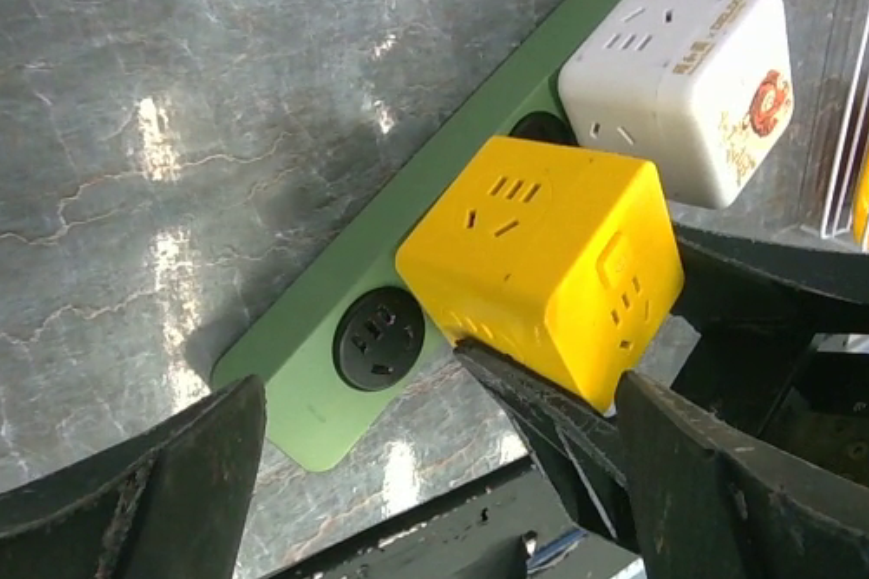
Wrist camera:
Prompt: How many cm is the green power strip from the camera along each axis? The axes are x right, y down, z forward; give signed x, y, z.
Response: -4.1, 3.7, 22.2

